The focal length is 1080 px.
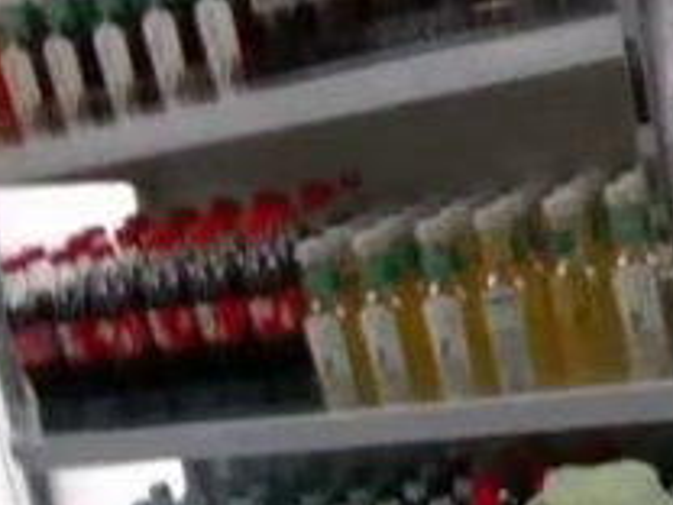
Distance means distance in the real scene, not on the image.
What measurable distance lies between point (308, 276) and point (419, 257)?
12.5cm

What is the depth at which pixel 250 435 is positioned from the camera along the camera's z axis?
1.268 m

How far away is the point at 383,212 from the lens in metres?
1.322

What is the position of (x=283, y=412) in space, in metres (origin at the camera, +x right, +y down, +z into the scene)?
(-0.056, 0.184, 1.264)

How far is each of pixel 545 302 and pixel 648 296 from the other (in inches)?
4.56

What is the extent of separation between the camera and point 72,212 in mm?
2110

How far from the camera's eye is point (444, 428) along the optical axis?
1138 mm

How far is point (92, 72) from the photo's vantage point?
1391mm

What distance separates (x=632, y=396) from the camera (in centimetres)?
102.4

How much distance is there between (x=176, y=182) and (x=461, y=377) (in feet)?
2.331

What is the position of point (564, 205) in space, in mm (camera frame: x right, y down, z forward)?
(233, -48, 1082)

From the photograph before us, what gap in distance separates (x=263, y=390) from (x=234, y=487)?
0.971 ft

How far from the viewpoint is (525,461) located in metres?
1.238

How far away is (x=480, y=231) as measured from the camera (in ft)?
3.703

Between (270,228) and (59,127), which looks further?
(59,127)

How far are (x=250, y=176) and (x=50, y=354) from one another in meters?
0.389

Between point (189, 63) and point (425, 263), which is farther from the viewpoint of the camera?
point (189, 63)

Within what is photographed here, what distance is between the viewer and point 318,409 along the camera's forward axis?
4.099 ft

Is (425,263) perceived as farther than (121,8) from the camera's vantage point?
No

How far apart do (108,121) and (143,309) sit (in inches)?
9.06

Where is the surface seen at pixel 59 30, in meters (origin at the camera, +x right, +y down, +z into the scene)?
(-0.316, -0.261, 1.399)
